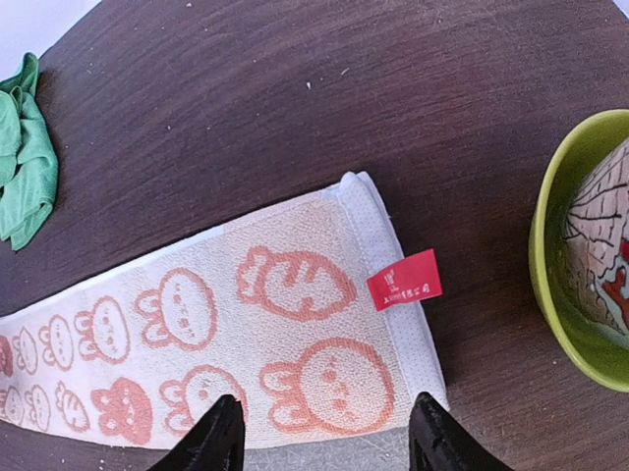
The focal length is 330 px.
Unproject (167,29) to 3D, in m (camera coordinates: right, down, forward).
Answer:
(-0.138, -0.185, 0.241)

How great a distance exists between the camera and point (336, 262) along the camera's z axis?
16.7cm

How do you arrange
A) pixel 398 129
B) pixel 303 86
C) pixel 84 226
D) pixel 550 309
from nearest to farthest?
1. pixel 550 309
2. pixel 398 129
3. pixel 303 86
4. pixel 84 226

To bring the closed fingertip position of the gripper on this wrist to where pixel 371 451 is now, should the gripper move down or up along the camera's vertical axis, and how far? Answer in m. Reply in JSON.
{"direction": "down", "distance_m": 0.060}

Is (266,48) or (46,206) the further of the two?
(46,206)

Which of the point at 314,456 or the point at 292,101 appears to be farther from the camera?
the point at 292,101

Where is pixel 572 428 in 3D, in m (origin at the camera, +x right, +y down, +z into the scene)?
(0.134, 0.103, 0.119)

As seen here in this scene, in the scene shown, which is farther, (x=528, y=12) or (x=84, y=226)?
(x=84, y=226)

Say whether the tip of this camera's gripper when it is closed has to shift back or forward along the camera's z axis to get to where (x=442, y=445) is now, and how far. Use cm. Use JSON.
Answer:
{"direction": "back", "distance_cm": 2.8}

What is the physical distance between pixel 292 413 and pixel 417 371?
0.070 meters

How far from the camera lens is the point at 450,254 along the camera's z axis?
0.154m

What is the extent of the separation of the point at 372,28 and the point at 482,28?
7.1cm

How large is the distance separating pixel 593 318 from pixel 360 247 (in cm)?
11.1

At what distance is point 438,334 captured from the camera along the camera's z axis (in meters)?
0.150

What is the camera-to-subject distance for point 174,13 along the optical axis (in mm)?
244

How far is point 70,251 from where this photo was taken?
23.2 cm

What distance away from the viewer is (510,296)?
143mm

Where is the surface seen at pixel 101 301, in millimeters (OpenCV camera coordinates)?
(-162, 51, 208)

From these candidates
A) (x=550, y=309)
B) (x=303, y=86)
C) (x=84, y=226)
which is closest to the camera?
(x=550, y=309)

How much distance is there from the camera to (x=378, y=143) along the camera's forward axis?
0.566ft

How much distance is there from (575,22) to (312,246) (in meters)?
0.235

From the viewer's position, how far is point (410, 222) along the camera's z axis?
0.532 ft

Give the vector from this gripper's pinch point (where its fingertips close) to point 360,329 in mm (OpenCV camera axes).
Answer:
(18, -8, 65)

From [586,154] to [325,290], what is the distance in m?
0.137

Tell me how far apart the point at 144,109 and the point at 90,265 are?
0.132 m

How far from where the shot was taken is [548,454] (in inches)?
4.74

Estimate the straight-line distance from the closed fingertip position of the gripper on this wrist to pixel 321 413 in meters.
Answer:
0.074
